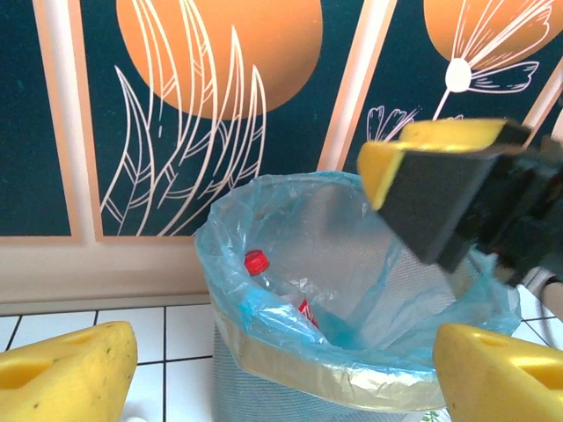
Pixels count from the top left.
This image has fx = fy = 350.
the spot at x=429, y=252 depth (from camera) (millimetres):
166
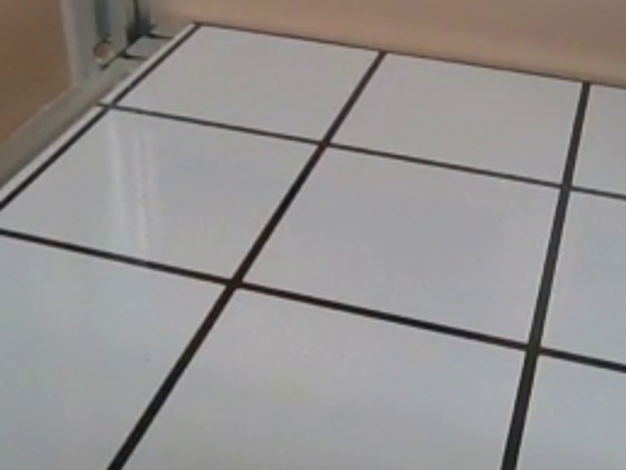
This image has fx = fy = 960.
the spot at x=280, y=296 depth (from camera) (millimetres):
318
